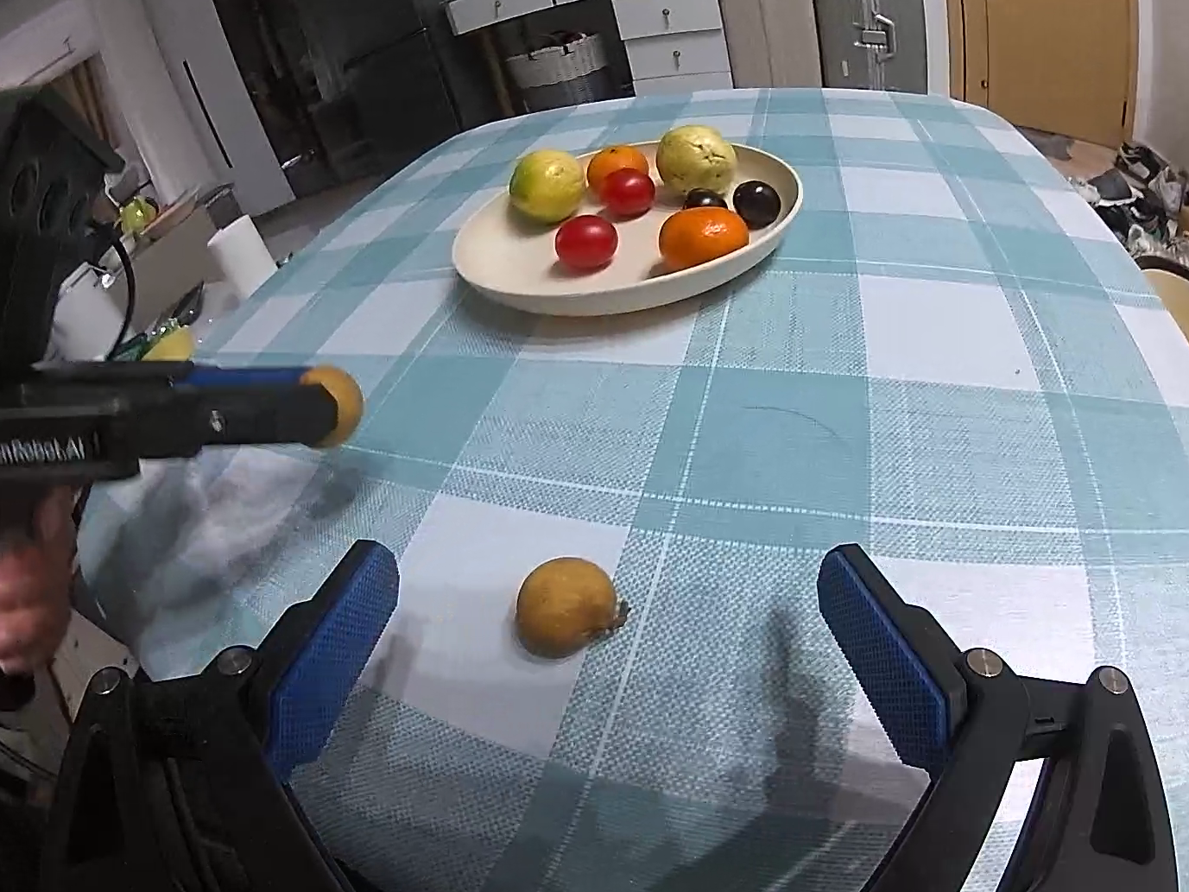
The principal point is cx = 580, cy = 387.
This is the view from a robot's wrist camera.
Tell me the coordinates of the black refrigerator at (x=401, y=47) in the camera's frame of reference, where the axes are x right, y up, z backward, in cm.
(-80.4, 140.9, -162.0)
